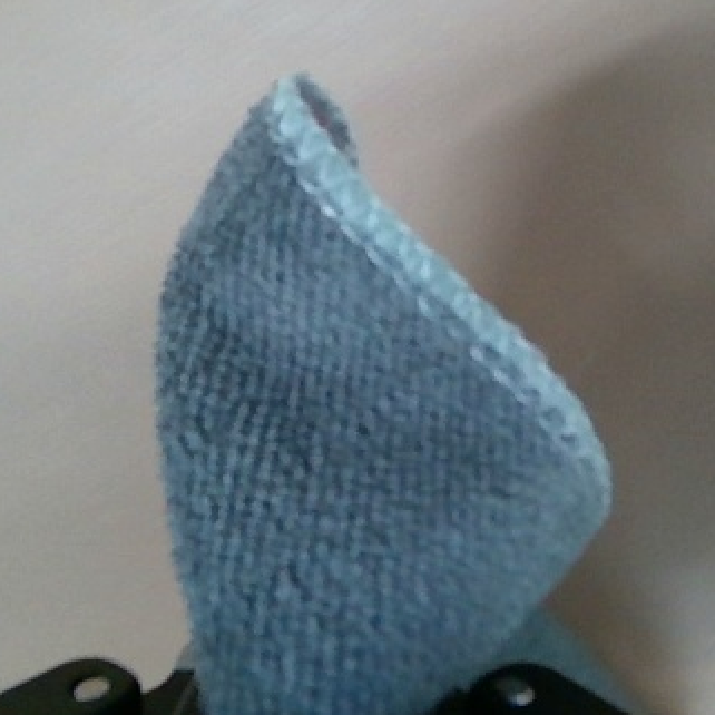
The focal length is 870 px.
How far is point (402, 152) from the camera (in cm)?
19.2
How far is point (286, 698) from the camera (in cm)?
8.5
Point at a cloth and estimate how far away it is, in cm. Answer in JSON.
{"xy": [388, 471], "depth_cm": 8.8}
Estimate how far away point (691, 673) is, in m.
0.213
